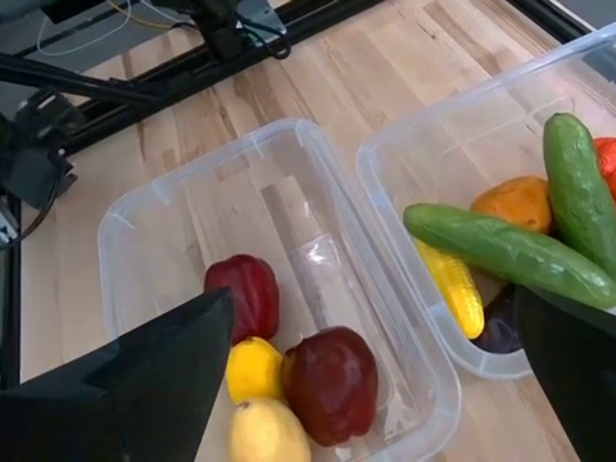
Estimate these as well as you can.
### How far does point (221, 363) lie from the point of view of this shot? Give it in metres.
It's roughly 0.099 m from the lens.

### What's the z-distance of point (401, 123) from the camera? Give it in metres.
Roughly 0.300 m.

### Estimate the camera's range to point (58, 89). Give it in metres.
Approximately 0.556 m.

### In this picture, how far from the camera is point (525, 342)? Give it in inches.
Its depth is about 3.9 in.

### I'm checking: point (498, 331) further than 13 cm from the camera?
yes

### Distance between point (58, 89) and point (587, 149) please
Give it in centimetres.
About 59.8 cm, straight-line.

